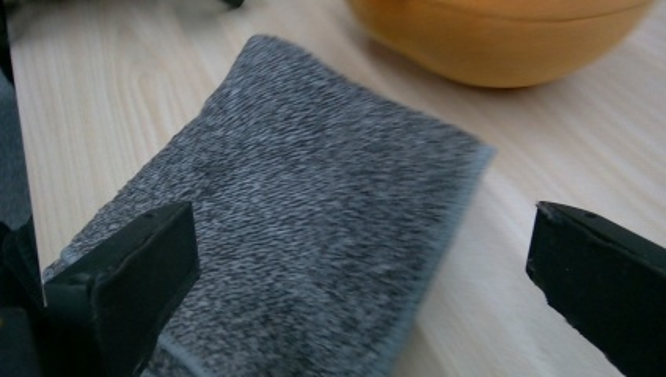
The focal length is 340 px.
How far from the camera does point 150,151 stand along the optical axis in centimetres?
17.5

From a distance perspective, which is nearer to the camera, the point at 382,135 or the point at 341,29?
the point at 382,135

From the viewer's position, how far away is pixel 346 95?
183mm

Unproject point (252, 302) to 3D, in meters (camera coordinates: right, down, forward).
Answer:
(-0.030, 0.043, 0.127)

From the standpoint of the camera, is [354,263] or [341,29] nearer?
[354,263]

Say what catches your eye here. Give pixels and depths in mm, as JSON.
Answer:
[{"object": "cloth", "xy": [299, 212], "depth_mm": 153}, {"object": "plush", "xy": [501, 40], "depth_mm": 140}]

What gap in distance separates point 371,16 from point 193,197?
121mm

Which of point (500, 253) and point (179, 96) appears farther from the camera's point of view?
point (179, 96)

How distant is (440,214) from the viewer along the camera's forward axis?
14.9 cm

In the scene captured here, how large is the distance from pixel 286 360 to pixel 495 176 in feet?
0.41

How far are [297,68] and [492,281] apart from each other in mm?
146

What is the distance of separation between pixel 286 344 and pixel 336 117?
10.9 cm

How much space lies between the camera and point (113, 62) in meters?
0.21

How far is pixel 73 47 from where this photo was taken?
213 mm

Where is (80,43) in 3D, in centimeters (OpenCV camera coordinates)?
(-16.0, -9.2, 21.5)

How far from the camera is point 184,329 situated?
0.395 ft

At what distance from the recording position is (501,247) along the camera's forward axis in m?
0.15

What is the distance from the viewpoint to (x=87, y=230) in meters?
0.15
